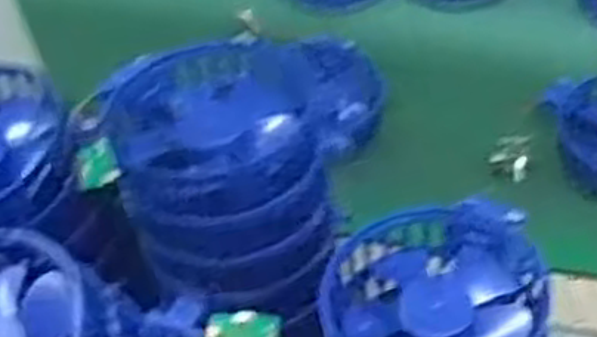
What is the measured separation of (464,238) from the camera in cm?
43.6

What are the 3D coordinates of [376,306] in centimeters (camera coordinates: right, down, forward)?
(3.1, 5.6, 42.2)

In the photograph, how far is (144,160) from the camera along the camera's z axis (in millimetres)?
488

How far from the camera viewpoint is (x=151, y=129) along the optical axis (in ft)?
1.652

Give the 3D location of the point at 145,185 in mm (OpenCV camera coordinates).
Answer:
(-69, 8, 482)

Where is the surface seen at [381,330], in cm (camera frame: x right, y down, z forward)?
(3.3, 6.4, 41.0)

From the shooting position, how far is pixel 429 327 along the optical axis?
405 millimetres

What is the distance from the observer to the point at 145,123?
50.3cm

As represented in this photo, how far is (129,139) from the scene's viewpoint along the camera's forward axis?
1.629ft

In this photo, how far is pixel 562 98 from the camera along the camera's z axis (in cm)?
64.1

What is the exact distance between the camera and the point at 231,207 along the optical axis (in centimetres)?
48.4

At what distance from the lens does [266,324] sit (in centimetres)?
47.3
